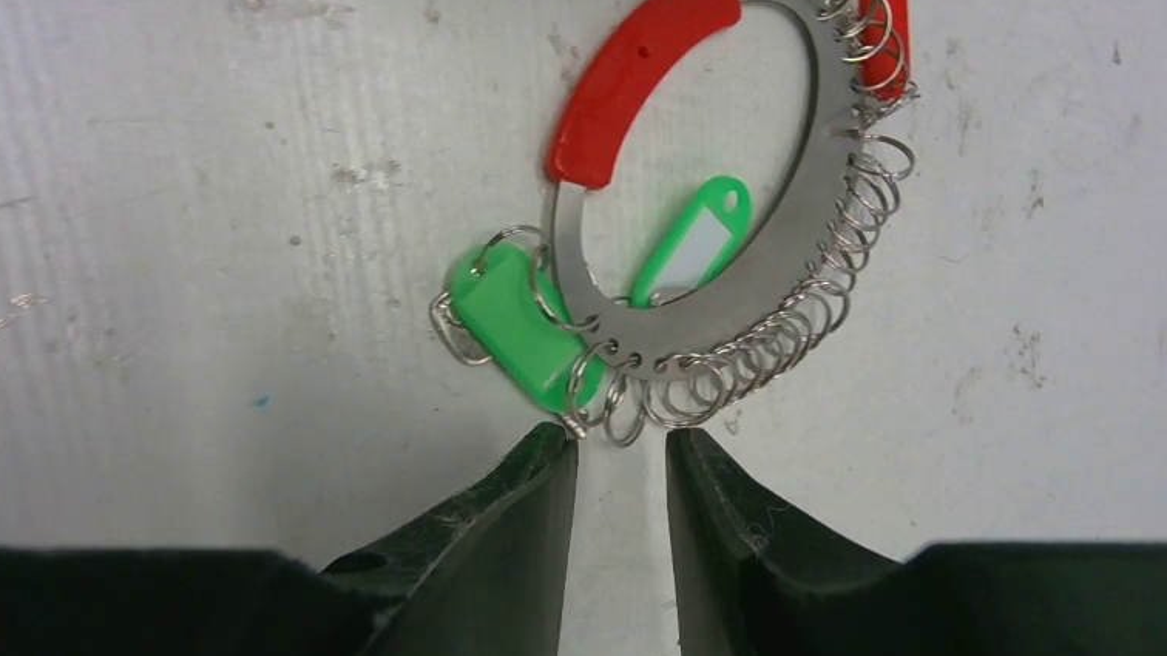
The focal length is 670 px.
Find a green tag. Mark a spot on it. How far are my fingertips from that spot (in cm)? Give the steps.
Where the fingertips would meet: pixel (617, 436), depth ~ 14.9 cm
Green tag: pixel (701, 243), depth ~ 18.7 cm
Forward = object depth - fingertip depth = 18.7 - 14.9 = 3.8 cm
Right of the fingertips ~ 2.3 cm
Down from the fingertips ~ -4.9 cm
Total distance = sqrt(forward**2 + right**2 + down**2) = sqrt(3.8**2 + 2.3**2 + (-4.9)**2) = 6.6 cm
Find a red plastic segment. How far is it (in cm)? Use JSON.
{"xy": [678, 22], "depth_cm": 17.8}
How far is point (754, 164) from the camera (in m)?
0.202
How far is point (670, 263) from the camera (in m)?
0.183
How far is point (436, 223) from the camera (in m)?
0.155
